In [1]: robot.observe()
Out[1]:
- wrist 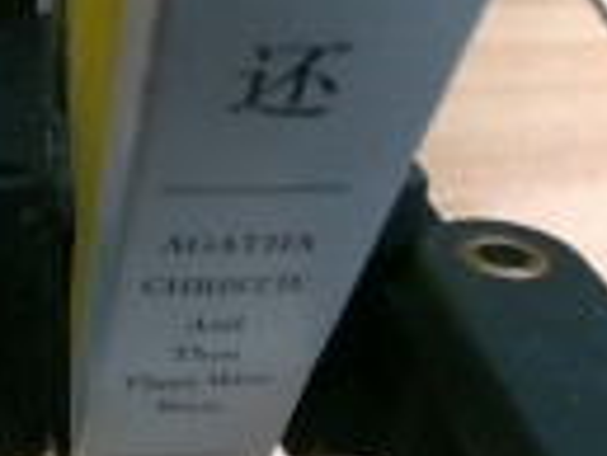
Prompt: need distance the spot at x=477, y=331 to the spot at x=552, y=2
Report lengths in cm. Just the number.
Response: 17.6

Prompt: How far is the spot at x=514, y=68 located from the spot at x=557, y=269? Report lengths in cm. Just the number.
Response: 14.2

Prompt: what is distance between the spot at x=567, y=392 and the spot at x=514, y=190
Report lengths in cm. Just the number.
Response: 12.9

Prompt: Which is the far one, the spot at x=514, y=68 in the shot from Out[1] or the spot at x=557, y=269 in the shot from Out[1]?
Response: spot at x=514, y=68 in the shot from Out[1]

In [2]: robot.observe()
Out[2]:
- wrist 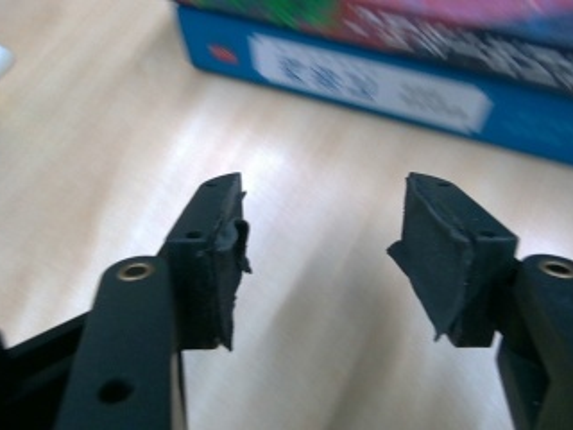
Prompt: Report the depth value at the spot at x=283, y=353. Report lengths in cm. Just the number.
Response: 11.7

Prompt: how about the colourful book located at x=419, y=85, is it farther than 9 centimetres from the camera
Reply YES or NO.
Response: YES

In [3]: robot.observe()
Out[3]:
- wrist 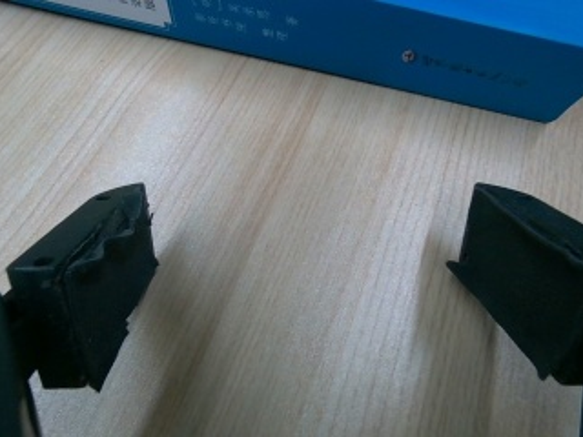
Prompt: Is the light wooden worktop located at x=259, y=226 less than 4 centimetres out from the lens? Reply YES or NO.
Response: NO

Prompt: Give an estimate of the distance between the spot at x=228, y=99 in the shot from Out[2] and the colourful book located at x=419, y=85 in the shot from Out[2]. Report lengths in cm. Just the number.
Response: 7.9

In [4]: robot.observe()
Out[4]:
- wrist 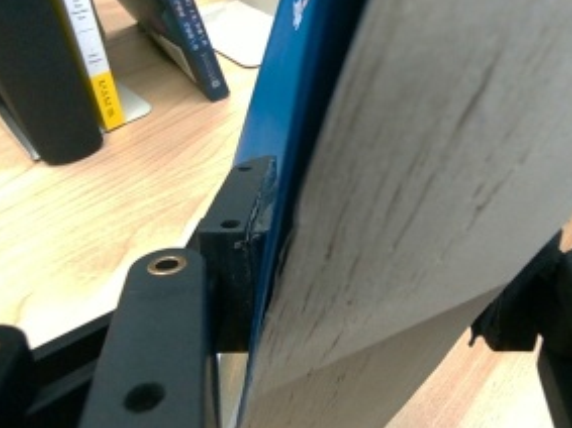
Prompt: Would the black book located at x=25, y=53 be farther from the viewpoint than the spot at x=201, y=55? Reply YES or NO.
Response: NO

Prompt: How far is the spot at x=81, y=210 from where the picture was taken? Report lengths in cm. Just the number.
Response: 25.2

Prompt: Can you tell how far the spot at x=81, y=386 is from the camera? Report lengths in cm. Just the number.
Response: 6.6

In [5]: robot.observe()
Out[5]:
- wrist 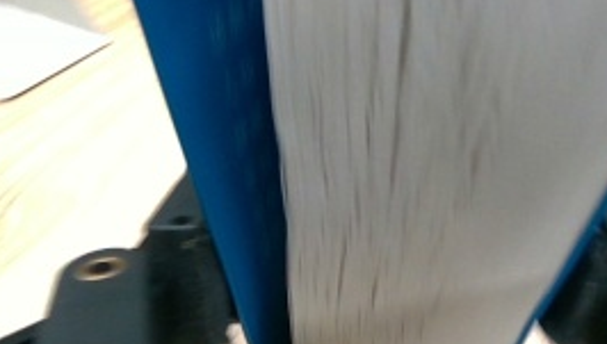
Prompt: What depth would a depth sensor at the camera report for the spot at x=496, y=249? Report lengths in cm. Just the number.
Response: 6.6

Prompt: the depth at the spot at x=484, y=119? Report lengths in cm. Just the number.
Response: 5.5

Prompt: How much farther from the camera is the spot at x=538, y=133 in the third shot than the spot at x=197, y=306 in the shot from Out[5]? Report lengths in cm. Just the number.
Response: 3.8

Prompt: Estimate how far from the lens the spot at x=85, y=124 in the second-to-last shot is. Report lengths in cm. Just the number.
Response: 27.5

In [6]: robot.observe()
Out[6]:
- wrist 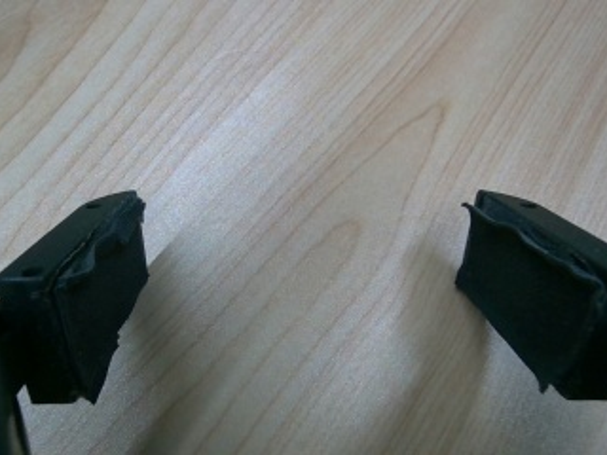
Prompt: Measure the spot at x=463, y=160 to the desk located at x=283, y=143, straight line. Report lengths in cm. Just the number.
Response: 5.1

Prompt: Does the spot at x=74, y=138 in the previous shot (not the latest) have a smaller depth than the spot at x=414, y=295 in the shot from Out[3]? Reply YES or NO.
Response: NO

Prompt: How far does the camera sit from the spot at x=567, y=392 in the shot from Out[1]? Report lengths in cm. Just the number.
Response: 6.6

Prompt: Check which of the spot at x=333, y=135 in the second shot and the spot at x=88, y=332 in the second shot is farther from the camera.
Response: spot at x=333, y=135 in the second shot

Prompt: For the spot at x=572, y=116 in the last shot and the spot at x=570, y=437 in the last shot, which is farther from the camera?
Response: spot at x=572, y=116 in the last shot

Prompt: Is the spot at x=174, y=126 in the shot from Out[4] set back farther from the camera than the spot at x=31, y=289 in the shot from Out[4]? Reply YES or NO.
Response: YES

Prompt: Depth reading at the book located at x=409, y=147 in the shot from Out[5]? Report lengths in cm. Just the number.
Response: 5.9

